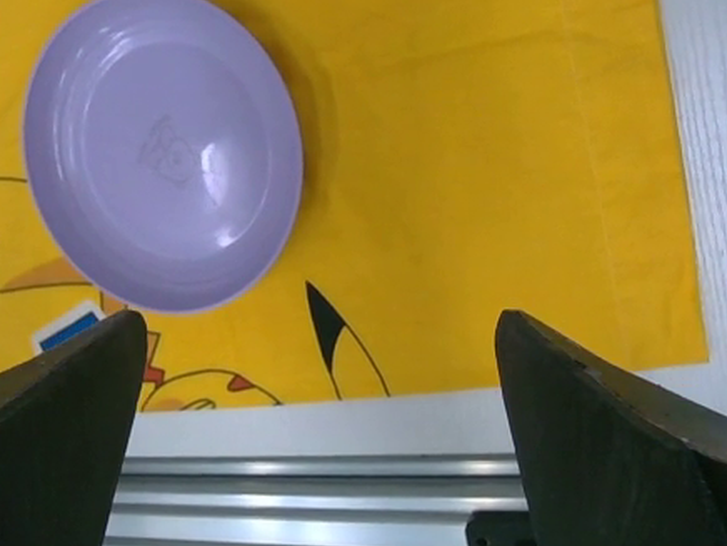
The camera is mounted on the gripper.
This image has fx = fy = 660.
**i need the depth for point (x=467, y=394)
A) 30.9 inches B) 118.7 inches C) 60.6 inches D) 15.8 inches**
D

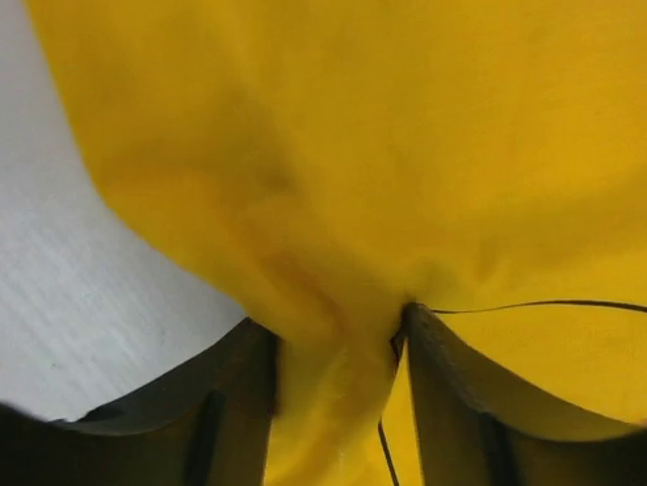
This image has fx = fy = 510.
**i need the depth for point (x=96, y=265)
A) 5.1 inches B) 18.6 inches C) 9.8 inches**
A

